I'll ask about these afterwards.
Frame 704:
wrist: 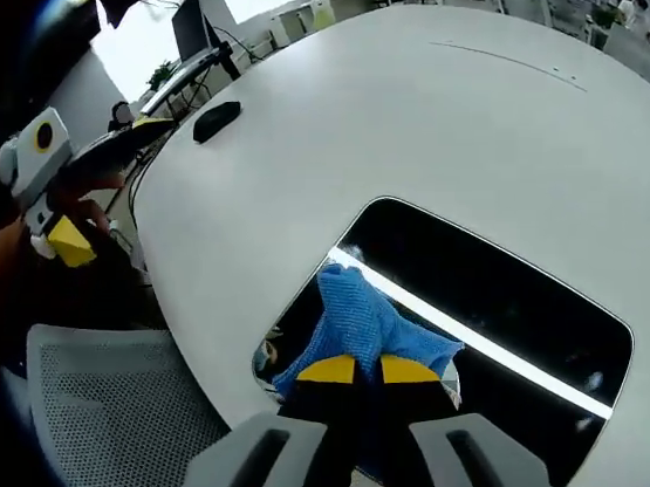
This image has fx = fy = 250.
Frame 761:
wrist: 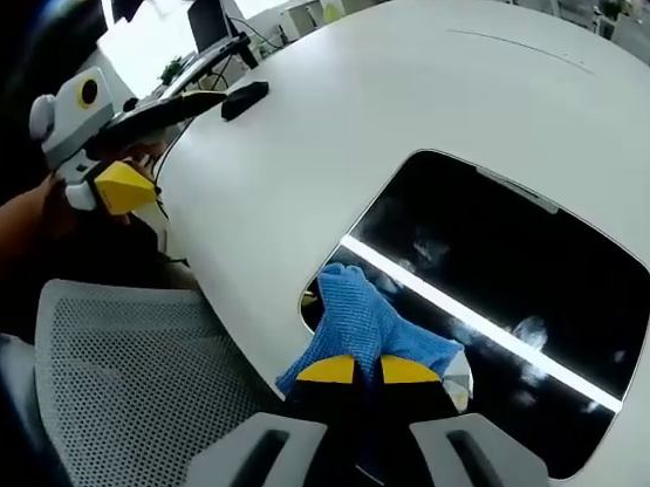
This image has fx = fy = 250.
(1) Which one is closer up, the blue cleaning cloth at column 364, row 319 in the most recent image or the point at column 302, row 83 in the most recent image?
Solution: The blue cleaning cloth at column 364, row 319 in the most recent image
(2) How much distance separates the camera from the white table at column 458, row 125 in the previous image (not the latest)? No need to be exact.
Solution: 19cm
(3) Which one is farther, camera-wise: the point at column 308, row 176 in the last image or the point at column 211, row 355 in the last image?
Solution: The point at column 308, row 176 in the last image
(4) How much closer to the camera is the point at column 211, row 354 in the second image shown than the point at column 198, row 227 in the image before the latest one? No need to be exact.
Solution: 7cm
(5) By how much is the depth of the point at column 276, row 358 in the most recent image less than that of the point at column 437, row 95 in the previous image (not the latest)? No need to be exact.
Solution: 6cm
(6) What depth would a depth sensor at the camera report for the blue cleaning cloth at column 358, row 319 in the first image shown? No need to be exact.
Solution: 10cm
